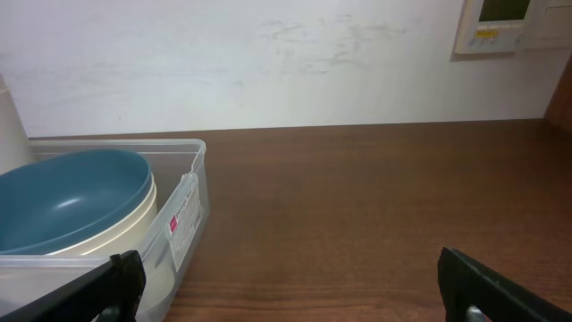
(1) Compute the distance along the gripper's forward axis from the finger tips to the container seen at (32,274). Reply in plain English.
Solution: Along the gripper's pointing direction, the container seen at (32,274) lies ahead of the fingertips by 7.3 centimeters.
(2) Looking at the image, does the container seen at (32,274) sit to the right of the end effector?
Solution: No
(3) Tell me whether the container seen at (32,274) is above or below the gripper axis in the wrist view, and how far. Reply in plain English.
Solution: The up/down offset of the container seen at (32,274) from the tool axis, in the gripper's own frame, is 8.1 centimeters down.
